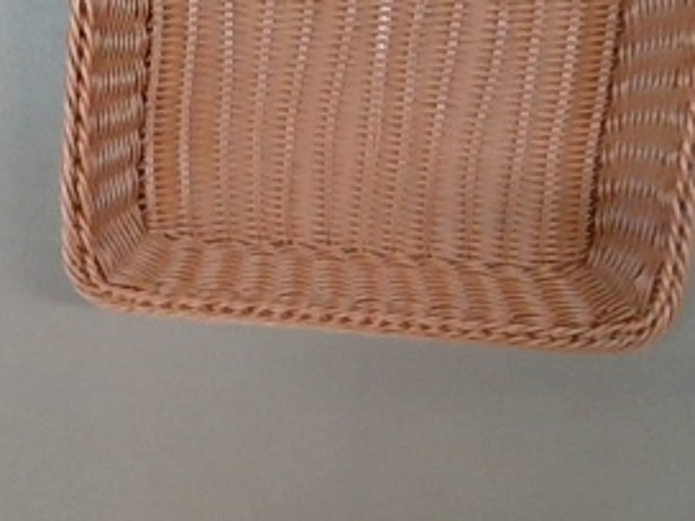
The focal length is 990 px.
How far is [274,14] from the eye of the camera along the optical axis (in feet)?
1.914

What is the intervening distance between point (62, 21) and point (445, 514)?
1.287ft

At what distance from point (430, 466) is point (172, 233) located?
223 mm

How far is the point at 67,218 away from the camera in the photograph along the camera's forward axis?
53.3 centimetres

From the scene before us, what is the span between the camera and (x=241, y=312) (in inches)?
21.75

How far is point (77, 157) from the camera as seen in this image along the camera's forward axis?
528mm

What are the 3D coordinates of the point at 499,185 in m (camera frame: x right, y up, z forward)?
(0.091, 0.046, 0.615)

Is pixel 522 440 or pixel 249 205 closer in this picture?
pixel 249 205

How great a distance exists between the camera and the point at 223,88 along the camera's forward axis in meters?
0.588

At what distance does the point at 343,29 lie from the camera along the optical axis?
0.589m

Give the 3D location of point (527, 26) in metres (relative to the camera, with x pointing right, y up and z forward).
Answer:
(0.104, 0.138, 0.599)

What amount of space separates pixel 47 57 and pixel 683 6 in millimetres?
362

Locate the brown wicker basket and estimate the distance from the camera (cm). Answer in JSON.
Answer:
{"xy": [399, 305], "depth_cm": 57.4}

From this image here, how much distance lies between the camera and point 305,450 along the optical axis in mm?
635

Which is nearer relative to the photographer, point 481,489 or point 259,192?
point 259,192

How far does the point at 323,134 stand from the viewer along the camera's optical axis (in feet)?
1.967

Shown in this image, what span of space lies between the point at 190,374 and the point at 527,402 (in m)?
0.214
